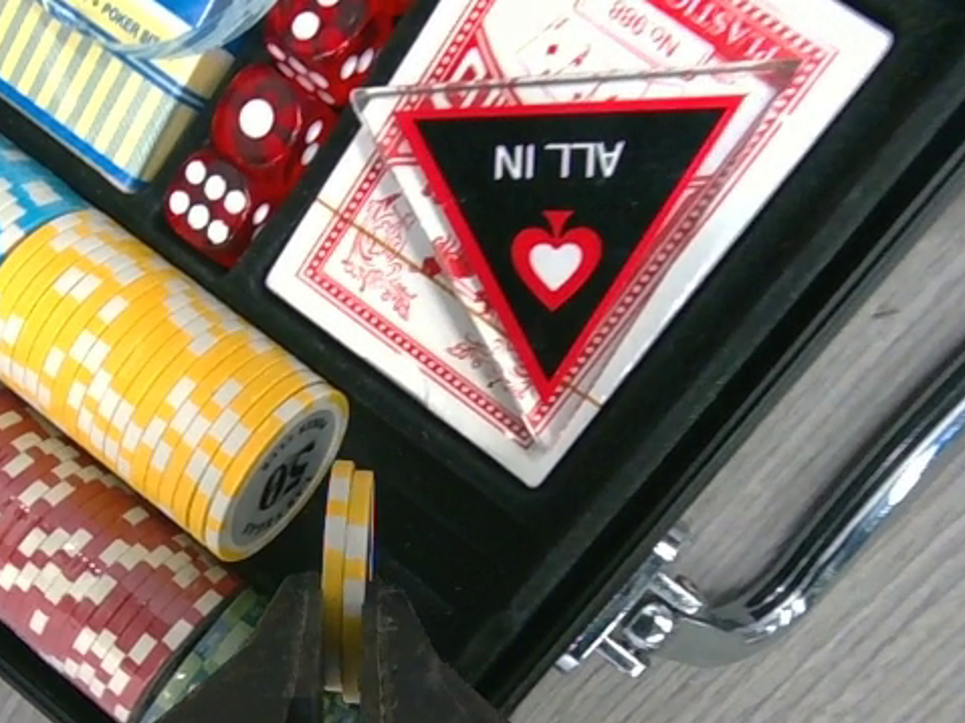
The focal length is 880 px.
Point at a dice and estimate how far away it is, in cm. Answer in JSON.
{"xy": [307, 45], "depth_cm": 15.4}
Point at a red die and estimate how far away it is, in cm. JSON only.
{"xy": [273, 122], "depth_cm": 15.9}
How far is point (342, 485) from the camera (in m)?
0.140
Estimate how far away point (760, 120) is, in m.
0.136
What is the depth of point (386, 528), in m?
0.173
